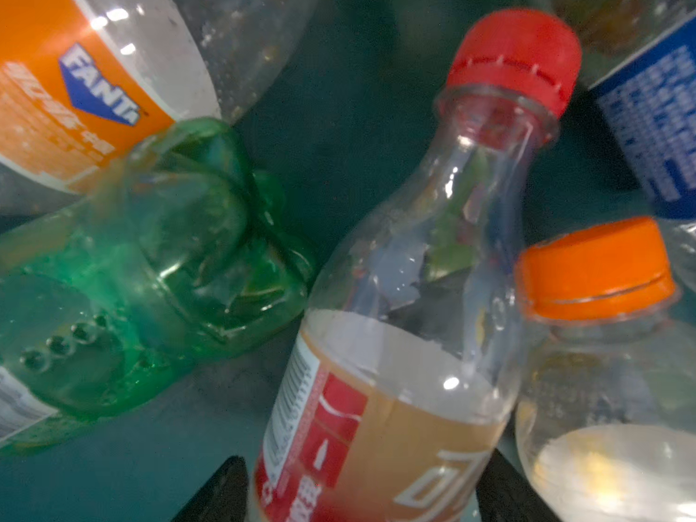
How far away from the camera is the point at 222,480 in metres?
0.078

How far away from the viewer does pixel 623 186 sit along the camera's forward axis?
0.360 feet

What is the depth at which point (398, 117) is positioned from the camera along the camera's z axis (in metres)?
0.118

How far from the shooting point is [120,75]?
0.077 m

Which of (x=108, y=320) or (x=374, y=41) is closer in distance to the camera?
(x=108, y=320)

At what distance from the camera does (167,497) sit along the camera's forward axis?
0.466 feet

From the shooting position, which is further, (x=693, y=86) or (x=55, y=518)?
(x=55, y=518)

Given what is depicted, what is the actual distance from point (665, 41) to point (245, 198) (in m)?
0.101

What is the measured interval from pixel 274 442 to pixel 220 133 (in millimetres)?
75

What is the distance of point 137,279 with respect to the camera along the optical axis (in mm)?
73

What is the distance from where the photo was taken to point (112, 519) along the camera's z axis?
0.147m

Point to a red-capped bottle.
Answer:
[429,279]

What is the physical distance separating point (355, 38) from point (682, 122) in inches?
3.86

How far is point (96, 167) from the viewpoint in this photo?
0.303ft

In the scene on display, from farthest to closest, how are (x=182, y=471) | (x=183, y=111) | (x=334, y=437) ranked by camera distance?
(x=182, y=471), (x=183, y=111), (x=334, y=437)

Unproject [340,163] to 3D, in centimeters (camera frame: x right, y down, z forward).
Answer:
(-0.3, -3.4, 12.2)

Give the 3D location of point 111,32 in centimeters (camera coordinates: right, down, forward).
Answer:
(-5.1, -4.6, 7.3)

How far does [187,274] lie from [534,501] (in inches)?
3.60
